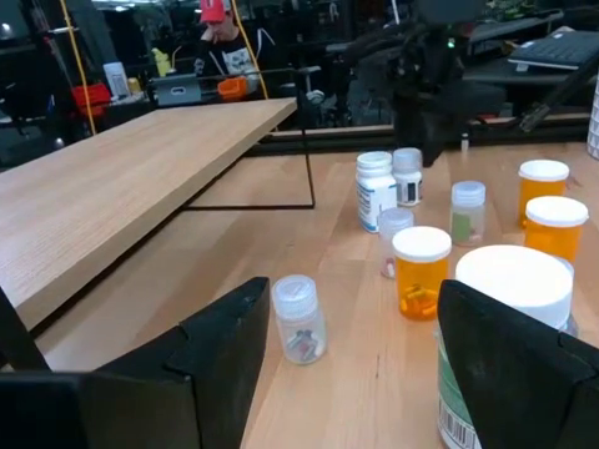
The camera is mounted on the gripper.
For the cap at (522, 276) to be centred across the width of the image, it must move to the left.
With the white bottle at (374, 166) as the reference, the cap at (522, 276) lies to the right in the picture.
Toward the cap at (522, 276), the white bottle must move in the image in this vertical direction: down.
